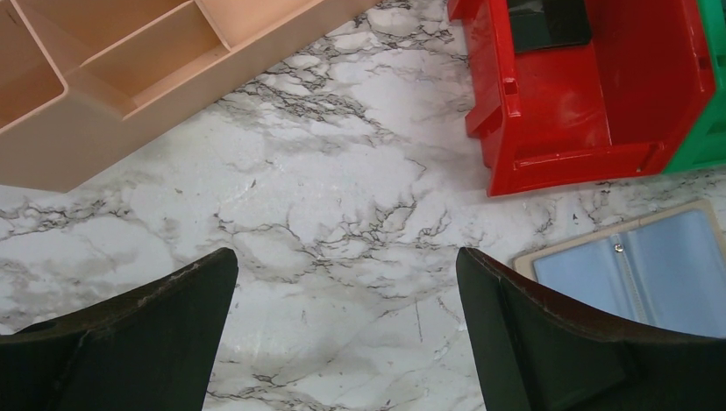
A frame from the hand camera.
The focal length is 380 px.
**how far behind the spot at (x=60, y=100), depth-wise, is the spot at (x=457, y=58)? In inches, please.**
around 3.7 inches

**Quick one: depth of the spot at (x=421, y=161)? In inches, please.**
around 11.2 inches

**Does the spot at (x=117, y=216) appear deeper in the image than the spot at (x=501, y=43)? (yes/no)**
yes

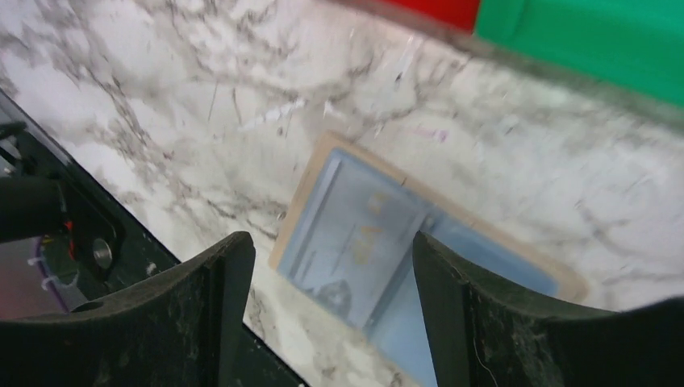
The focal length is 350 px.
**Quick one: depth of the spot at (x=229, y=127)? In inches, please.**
around 9.8 inches

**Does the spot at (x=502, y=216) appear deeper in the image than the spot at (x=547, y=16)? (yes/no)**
yes

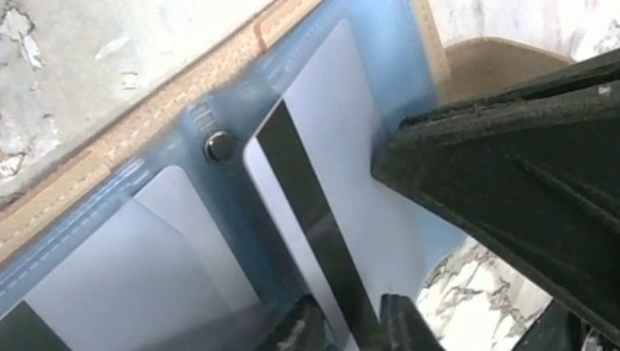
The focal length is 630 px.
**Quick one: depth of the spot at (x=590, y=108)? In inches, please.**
around 4.9 inches

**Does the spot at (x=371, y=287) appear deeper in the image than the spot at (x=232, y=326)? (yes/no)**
yes

